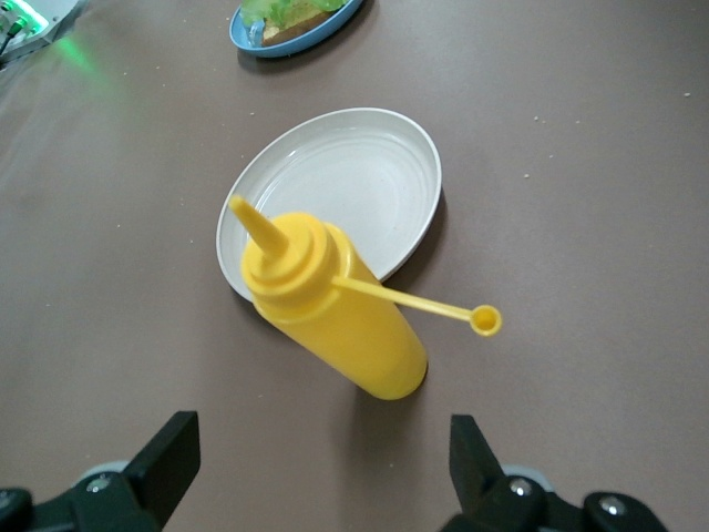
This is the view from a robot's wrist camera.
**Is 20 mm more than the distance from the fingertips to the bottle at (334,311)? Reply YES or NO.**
NO

